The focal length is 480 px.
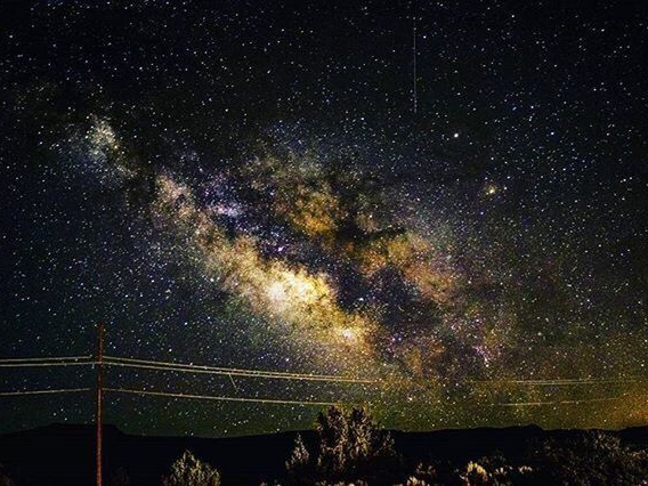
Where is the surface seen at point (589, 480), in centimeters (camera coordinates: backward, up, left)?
(-1398, -694, -769)

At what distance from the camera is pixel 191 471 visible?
16658 millimetres

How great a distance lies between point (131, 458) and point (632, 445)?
3898 centimetres

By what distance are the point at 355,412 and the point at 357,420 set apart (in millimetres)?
348

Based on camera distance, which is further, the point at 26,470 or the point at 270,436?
the point at 270,436

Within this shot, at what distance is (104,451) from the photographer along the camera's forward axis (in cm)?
4615

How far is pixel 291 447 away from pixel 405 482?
31.8 m

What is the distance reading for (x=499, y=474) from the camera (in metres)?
14.9

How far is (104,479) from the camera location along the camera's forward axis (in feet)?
84.8

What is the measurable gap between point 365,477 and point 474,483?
3.62 metres

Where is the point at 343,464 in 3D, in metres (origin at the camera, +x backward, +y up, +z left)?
(-16.31, -7.57, -0.68)

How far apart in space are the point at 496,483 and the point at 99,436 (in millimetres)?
10925

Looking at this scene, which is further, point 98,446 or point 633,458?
point 633,458

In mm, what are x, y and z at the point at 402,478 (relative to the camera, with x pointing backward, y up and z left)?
(-15685, -7725, -2546)

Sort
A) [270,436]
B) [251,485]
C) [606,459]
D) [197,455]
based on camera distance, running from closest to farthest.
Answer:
[606,459]
[251,485]
[197,455]
[270,436]

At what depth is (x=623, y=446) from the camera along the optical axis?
69.3 feet

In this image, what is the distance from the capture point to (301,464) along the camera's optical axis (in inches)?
648

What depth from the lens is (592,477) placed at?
1442cm

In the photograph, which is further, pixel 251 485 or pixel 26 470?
pixel 26 470

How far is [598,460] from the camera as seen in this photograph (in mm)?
16132

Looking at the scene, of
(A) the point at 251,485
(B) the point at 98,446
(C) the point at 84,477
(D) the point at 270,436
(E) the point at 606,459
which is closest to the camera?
(B) the point at 98,446

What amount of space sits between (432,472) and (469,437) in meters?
36.4

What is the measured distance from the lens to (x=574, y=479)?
547 inches
